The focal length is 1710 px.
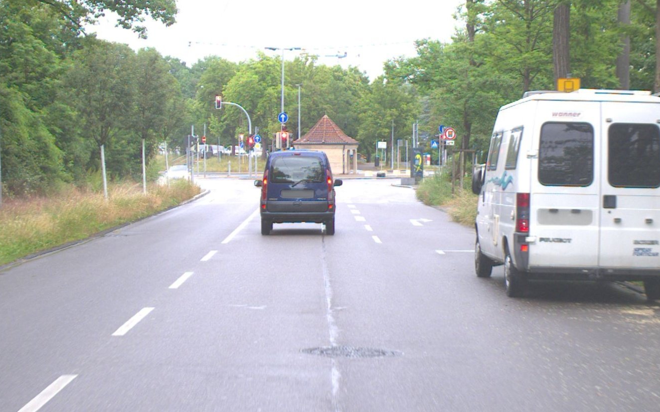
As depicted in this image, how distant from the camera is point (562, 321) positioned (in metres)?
17.6

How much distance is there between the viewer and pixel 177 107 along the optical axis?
2218 inches

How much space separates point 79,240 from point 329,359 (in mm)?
21952

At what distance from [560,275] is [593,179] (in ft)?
4.00

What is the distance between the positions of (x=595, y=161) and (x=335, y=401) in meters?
9.40

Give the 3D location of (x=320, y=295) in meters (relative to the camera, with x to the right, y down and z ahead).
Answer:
(-0.11, 1.05, 20.34)

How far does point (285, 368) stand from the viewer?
13.2 metres

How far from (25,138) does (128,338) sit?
48136mm

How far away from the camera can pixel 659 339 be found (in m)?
16.0

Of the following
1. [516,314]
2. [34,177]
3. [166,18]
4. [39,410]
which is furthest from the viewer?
[34,177]

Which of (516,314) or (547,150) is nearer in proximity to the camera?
(516,314)

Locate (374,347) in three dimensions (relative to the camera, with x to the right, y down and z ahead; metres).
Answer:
(0.37, 1.20, 14.50)

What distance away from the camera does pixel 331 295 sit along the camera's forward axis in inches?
794

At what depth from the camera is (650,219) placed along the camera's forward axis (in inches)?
783

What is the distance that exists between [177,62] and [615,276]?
38.3 meters

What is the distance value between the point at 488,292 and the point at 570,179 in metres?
2.23

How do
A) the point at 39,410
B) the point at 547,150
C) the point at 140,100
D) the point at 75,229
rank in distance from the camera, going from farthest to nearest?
the point at 140,100 → the point at 75,229 → the point at 547,150 → the point at 39,410

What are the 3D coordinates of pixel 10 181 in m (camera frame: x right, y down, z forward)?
(-10.04, -0.77, 53.61)

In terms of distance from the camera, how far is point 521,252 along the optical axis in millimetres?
21105

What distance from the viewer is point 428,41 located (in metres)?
66.7

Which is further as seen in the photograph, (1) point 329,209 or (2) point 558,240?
(1) point 329,209

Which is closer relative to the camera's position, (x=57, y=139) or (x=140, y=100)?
(x=140, y=100)

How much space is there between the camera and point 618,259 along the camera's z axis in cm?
1987
